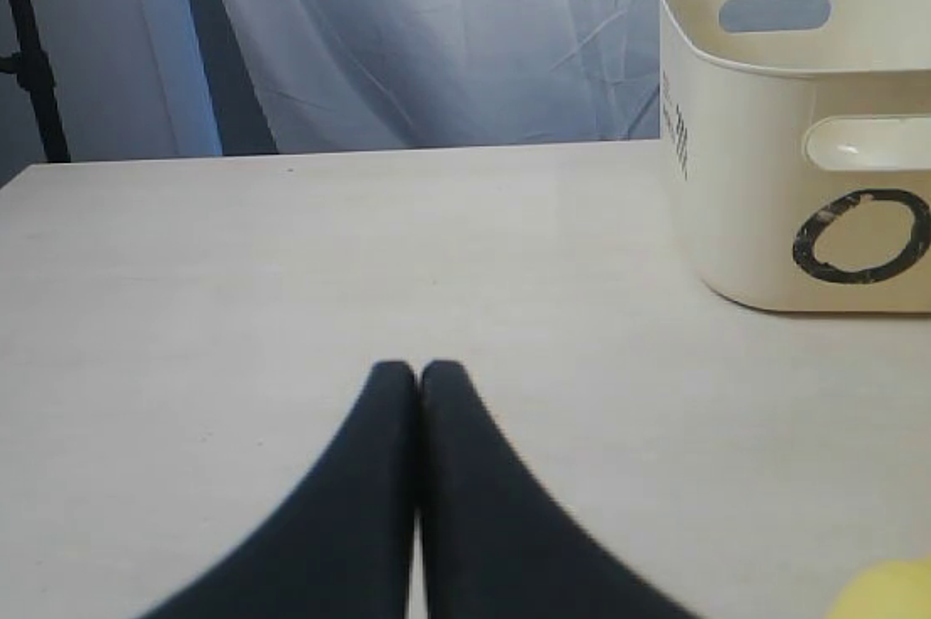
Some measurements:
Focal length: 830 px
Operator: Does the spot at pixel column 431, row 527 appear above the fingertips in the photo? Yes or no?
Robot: no
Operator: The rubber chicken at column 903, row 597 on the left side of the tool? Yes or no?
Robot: no
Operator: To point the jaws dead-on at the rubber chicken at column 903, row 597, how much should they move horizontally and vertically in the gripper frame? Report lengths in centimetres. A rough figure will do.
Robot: right by 14 cm / down by 12 cm
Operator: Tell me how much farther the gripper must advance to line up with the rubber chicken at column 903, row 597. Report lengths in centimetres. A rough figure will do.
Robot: 8 cm
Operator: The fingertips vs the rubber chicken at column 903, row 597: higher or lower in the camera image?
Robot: higher
